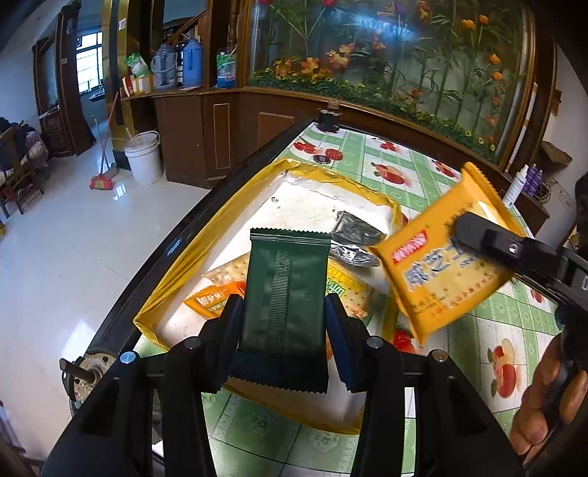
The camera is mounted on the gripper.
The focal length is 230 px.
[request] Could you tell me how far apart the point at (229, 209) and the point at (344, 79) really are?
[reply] 128.1 centimetres
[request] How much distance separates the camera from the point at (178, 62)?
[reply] 104.9 centimetres
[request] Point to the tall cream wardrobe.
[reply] No tall cream wardrobe in view
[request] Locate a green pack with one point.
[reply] (284, 293)
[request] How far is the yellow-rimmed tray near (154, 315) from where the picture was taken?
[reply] 15.4 centimetres
